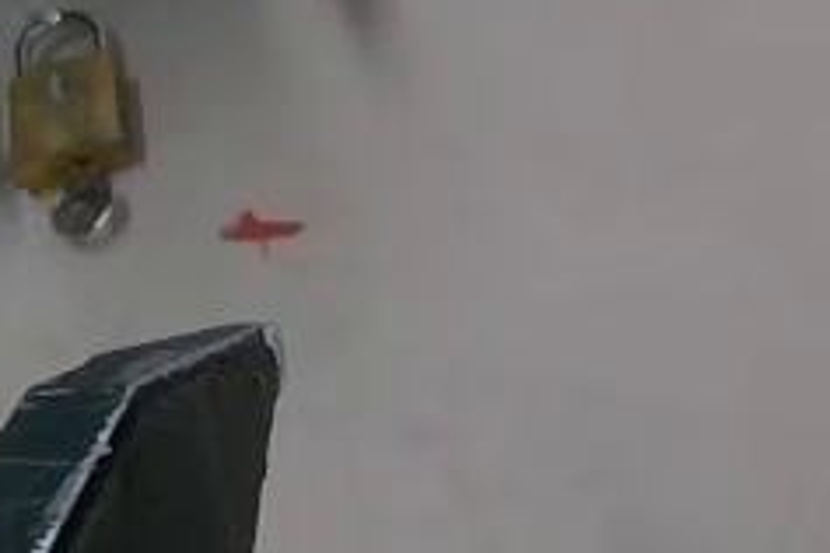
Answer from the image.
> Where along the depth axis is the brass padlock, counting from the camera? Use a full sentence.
The brass padlock appears at a camera distance of 26 centimeters.
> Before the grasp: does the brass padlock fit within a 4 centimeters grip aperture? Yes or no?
yes
